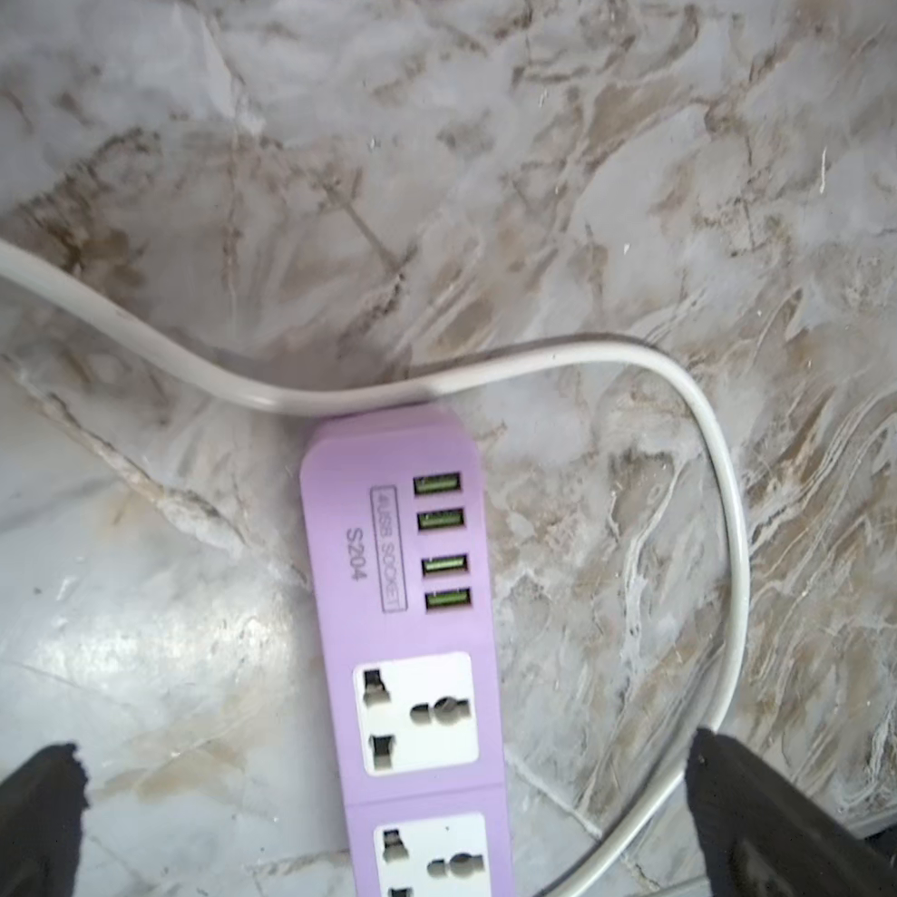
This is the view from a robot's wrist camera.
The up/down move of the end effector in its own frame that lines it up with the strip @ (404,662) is 1.8 in down.
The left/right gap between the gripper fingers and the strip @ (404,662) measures 0.2 in to the right.
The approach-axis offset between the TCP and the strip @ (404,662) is 2.5 in.
